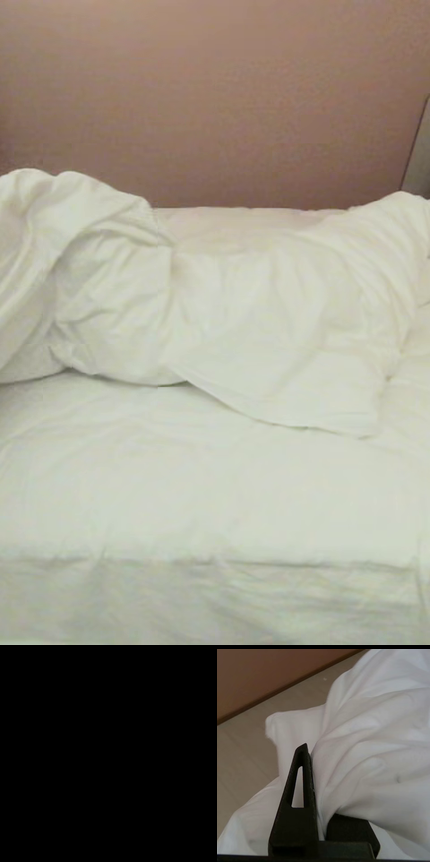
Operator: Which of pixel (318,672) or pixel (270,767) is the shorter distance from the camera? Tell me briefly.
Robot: Pixel (270,767) is in front.
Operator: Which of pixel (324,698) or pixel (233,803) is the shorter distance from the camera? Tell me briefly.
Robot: Pixel (233,803) is in front.
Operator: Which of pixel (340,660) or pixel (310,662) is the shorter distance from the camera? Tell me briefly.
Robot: Pixel (310,662) is in front.
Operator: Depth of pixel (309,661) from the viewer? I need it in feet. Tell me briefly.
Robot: Approximately 4.8 feet.
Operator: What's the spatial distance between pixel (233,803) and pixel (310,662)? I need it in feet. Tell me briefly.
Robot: Around 3.8 feet.
